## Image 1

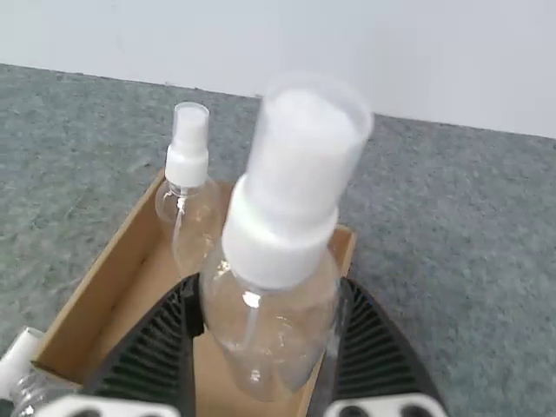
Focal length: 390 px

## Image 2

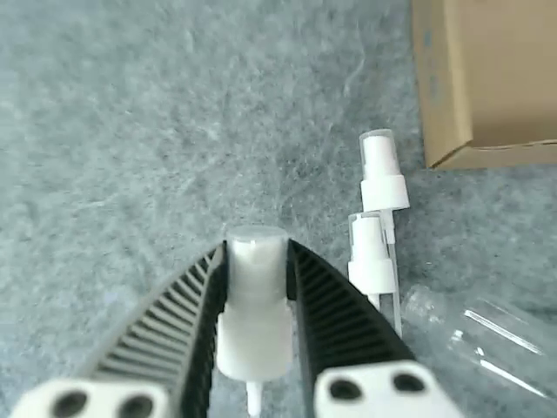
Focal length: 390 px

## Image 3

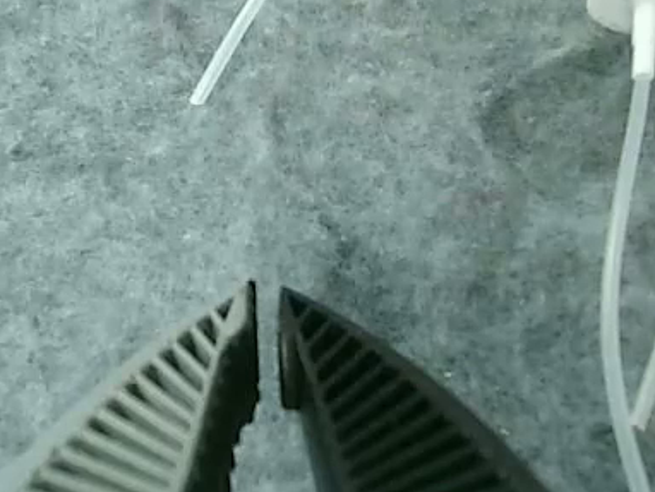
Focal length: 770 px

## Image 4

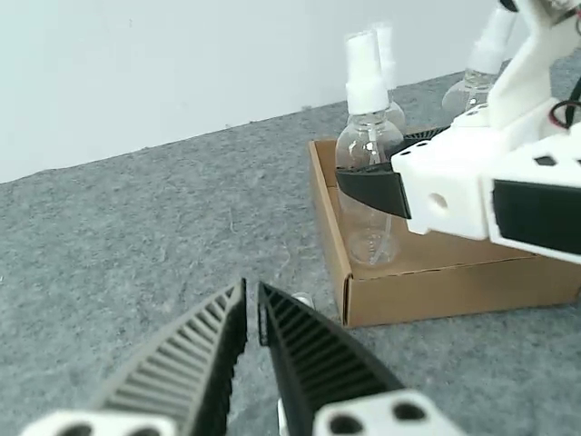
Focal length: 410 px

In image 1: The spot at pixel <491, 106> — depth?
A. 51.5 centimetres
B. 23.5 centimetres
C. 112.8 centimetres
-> A
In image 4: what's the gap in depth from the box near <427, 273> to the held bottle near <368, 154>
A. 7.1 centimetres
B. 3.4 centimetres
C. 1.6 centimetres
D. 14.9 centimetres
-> B
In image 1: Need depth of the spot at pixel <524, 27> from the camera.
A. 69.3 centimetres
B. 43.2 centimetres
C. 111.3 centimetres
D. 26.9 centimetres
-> B
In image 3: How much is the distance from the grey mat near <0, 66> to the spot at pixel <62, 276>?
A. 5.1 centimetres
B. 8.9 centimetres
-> A
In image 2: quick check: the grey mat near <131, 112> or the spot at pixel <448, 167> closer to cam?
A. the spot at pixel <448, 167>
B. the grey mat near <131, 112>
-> A
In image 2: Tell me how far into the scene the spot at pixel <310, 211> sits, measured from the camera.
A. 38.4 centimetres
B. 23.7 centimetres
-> B
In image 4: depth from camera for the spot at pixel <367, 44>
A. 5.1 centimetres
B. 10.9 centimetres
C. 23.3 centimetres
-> C
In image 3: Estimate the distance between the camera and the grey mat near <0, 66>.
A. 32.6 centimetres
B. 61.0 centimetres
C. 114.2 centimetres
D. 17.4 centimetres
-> D
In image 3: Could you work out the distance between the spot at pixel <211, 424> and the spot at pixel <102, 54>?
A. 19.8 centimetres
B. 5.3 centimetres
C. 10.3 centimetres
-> C
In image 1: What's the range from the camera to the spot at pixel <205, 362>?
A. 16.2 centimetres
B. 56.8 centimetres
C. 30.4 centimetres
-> C
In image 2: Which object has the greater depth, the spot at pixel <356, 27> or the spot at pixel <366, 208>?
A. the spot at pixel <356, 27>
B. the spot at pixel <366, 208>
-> A
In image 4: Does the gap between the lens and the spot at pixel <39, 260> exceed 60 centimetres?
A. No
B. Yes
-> A
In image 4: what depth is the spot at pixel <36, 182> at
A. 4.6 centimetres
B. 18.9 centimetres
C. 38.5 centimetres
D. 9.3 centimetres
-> C
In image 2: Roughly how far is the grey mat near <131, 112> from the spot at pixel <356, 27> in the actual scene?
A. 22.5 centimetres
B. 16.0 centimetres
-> B
